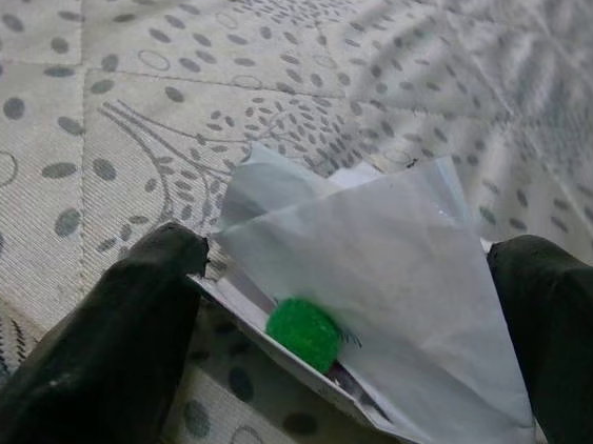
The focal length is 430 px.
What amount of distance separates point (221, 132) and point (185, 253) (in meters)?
0.053

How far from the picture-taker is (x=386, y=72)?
6.99 inches

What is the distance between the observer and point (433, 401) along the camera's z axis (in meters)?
0.079

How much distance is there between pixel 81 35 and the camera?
0.135m

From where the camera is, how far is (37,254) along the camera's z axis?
9.2 cm

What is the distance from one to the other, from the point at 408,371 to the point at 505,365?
0.68 inches

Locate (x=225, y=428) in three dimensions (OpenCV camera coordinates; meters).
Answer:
(-0.014, 0.041, 0.085)

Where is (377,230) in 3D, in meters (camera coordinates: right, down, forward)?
(0.015, 0.002, 0.080)

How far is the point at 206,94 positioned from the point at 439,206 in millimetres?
89

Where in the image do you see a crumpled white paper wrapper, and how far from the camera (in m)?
(386, 296), 0.080 m

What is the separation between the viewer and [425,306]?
0.254ft

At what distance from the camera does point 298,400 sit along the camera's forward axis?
0.302 feet

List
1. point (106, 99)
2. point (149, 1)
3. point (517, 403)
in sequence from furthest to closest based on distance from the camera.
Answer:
point (149, 1), point (106, 99), point (517, 403)

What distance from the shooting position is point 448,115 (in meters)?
0.175

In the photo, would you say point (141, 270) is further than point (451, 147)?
No

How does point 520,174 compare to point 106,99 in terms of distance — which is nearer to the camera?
point 106,99

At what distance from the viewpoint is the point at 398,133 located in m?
0.157

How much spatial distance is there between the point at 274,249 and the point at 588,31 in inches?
13.17
